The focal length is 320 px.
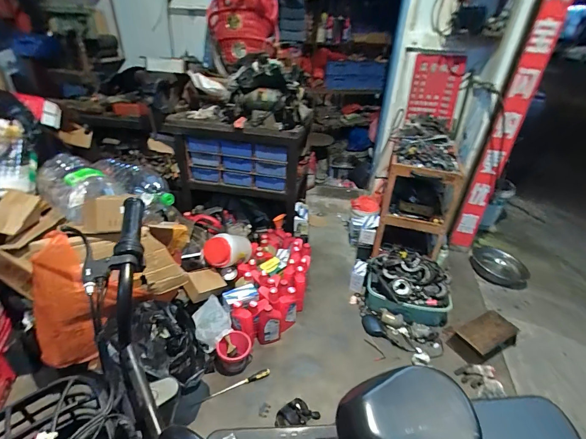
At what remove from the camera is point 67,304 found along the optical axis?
116.1 centimetres

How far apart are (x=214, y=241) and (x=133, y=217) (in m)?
1.117

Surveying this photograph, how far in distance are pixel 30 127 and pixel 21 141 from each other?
118mm

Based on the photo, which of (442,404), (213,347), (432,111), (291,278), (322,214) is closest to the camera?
(442,404)

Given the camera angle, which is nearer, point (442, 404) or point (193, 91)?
point (442, 404)

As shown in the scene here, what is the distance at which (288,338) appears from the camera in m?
1.707

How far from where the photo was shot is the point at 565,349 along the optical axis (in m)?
1.766

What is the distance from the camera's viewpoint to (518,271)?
226.7 centimetres

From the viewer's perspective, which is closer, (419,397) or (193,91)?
(419,397)

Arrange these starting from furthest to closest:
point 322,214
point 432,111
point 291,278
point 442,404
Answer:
point 322,214 > point 432,111 > point 291,278 > point 442,404

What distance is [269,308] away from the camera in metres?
1.556

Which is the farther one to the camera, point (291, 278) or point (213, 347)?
point (291, 278)

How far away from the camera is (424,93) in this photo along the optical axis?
2.266 m

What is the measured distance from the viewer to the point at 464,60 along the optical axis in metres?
2.115

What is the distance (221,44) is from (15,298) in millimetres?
1829

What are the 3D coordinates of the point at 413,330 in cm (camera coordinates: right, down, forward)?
(64.4, 59.6, 172.8)

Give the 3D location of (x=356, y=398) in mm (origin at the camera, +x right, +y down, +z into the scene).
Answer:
(143, 405, 728)

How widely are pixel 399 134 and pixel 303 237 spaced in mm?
1012

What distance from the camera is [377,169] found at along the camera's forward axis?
254.8 centimetres

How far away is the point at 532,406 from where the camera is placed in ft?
2.735

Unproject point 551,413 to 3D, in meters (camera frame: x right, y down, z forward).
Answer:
(0.654, 0.492, 0.817)

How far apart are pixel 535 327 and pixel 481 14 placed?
193.1 centimetres

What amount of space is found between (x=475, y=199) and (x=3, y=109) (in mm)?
2752
